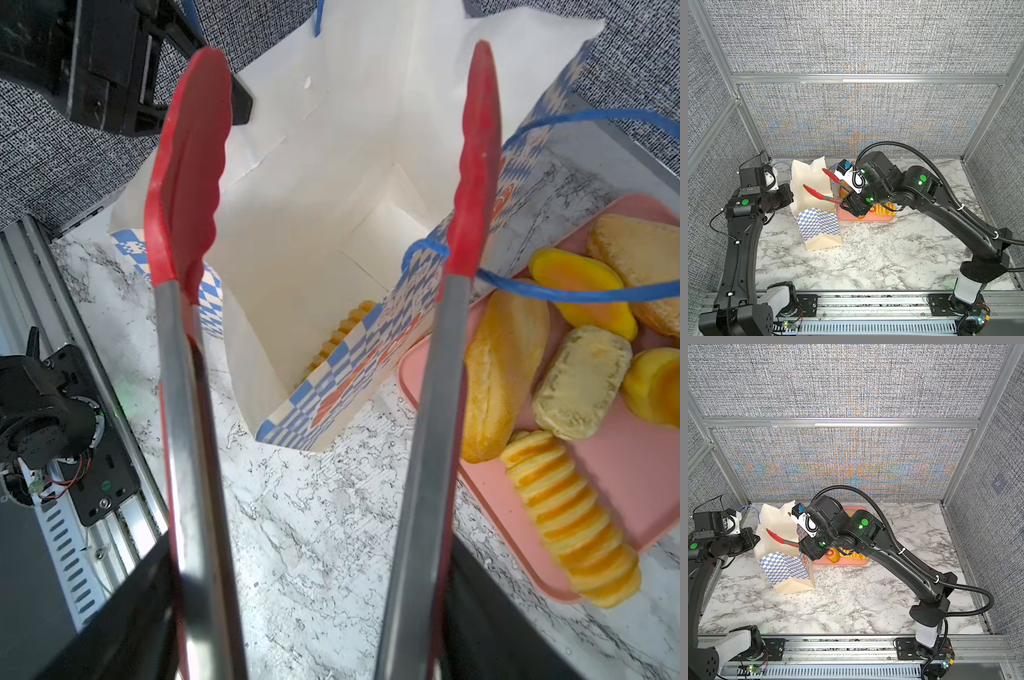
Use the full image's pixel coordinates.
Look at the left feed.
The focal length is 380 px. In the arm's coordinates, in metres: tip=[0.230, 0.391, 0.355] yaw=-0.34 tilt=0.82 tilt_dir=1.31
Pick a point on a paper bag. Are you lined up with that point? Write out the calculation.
Paper bag: at (312, 194)
Going straight down, the gripper lands at: (334, 490)
Offset right in the image ≈ -0.009 m
Offset up in the image ≈ 0.240 m
Image right, in the arm's axes = (cos(yaw), sin(yaw)) = (cos(-0.34), sin(-0.34)) = (0.943, -0.333)
Image up, in the arm's axes = (-sin(yaw), cos(yaw)) = (0.333, 0.943)
Move = offset right * image right + offset up * image up = -0.009 * (0.943, -0.333) + 0.240 * (0.333, 0.943) = (0.071, 0.229) m
Goal = tip + move = (0.230, 0.391) + (0.071, 0.229) = (0.301, 0.620) m
Distance to move = sqrt(0.071^2 + 0.229^2) = 0.240 m
Lined up (within 0.02 m)? 0.240 >= 0.02, so no
